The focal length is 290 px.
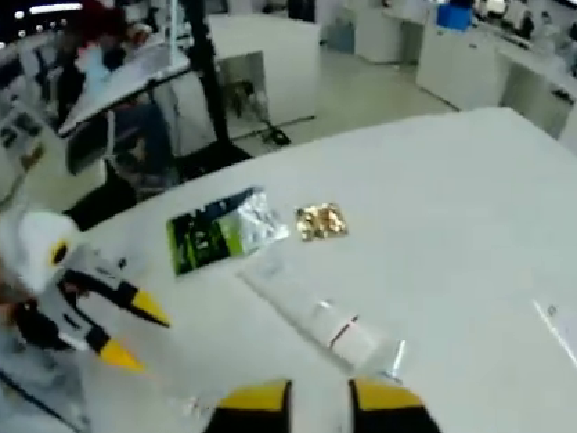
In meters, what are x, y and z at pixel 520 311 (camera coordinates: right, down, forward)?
(0.295, 0.114, 0.267)

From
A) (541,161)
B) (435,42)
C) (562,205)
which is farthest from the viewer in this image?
(435,42)

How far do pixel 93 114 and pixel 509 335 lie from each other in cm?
72.2

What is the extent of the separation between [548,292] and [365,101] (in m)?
2.435

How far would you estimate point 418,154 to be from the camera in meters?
0.505

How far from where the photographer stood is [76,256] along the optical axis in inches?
9.76

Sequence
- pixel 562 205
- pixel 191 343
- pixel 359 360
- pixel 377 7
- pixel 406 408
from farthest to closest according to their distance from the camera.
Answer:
pixel 377 7 > pixel 562 205 > pixel 191 343 > pixel 359 360 > pixel 406 408

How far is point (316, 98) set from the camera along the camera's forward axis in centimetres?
214.8

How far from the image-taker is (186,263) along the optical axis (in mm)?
374

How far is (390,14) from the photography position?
259.4 cm

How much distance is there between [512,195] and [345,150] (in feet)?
1.078

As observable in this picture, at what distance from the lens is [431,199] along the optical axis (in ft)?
1.369

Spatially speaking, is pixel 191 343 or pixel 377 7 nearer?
pixel 191 343

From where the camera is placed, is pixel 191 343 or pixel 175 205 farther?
pixel 175 205

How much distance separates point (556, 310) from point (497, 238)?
0.146 m

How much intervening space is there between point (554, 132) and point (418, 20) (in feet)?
6.415

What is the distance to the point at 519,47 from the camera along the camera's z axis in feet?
6.595

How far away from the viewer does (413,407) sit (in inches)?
2.99

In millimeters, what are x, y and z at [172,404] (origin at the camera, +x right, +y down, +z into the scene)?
(-132, 194, 245)

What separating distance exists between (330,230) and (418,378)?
0.730 feet

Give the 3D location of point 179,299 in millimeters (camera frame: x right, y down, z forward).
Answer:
(-140, 100, 337)

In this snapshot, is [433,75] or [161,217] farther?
[433,75]

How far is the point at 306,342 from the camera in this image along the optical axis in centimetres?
28.6
